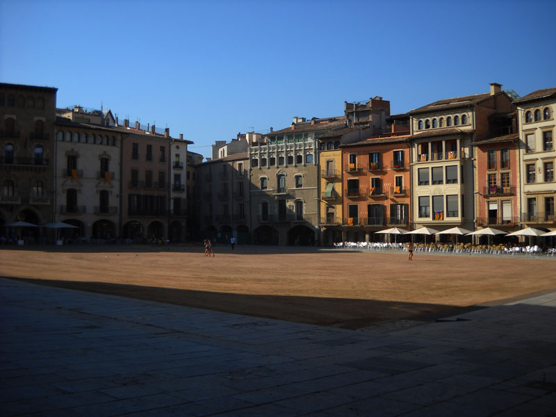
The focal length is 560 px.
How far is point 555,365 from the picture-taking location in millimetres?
9398

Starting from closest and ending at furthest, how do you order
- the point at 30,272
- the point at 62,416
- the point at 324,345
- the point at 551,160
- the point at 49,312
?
the point at 62,416
the point at 324,345
the point at 49,312
the point at 30,272
the point at 551,160

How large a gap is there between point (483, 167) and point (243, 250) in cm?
2831

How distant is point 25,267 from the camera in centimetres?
3194

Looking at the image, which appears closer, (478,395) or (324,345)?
(478,395)

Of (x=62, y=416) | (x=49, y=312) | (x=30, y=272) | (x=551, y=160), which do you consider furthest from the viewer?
(x=551, y=160)

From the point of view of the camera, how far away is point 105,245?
222 feet

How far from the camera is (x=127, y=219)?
7638 centimetres

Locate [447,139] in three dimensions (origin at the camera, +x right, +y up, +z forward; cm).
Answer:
(1968, 804, 6531)

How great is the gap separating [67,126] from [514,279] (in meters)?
58.3

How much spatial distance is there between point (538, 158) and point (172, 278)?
44.6 m

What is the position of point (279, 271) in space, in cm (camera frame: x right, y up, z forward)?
(10, -364, 3247)

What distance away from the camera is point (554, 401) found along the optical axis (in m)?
7.21

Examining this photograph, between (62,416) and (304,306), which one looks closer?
(62,416)

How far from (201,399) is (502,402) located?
3835 mm

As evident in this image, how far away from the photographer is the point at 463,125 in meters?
64.5

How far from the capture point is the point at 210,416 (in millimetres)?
6410

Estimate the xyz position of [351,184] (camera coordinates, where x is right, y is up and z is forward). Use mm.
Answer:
(9766, 3194, 74812)

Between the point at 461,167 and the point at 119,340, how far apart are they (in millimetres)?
58789

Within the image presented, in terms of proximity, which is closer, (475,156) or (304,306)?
(304,306)

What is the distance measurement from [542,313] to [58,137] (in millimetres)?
65117

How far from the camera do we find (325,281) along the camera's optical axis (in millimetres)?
26422

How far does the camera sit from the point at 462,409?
688 centimetres
